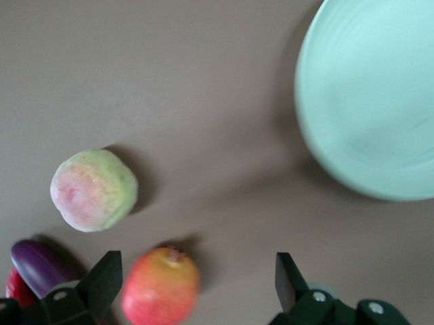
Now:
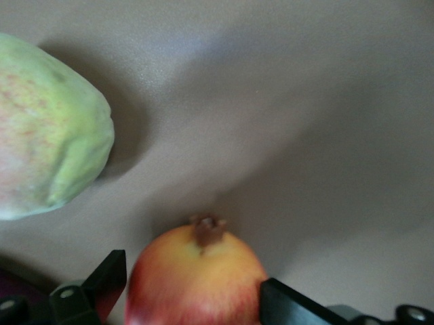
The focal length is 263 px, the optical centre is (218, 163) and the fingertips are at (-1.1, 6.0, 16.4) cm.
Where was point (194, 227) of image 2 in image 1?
[169, 250]
